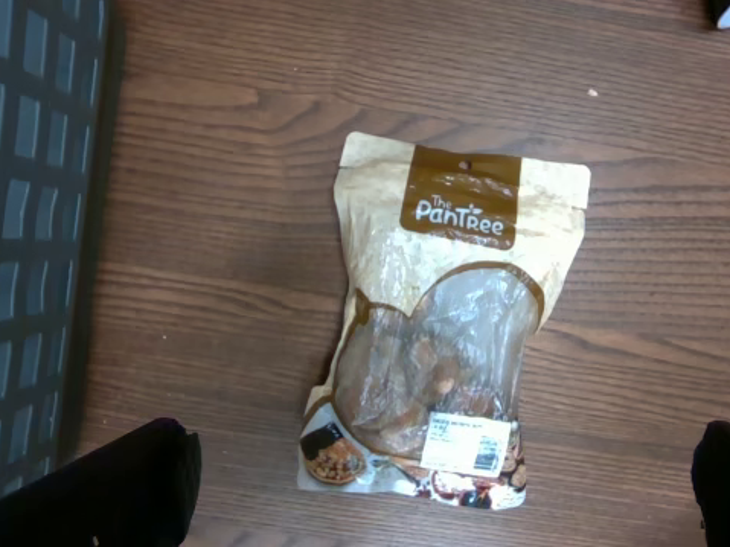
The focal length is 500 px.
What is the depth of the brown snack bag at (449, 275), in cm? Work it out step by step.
Physical size ~ 21.6 cm
Opposite edges: (420, 496), (466, 155)
Apparent size = sqrt((466 - 420)**2 + (496 - 155)**2) = 344 px
Depth = focal length * physical size / apparent size = 500 * 21.6 / 344 = 31.4 cm
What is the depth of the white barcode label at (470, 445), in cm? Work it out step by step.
Physical size ~ 4.8 cm
Opposite edges: (427, 439), (505, 450)
Apparent size = sqrt((505 - 427)**2 + (450 - 439)**2) = 79 px
Depth = focal length * physical size / apparent size = 500 * 4.8 / 79 = 30.4 cm
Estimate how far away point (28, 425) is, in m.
0.245
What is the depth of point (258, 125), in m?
0.319
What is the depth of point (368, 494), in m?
0.329
